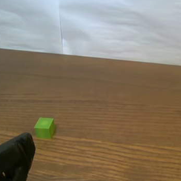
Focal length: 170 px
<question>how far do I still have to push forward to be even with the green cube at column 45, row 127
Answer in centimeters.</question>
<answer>15.4 cm</answer>
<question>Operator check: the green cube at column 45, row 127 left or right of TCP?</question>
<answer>left</answer>
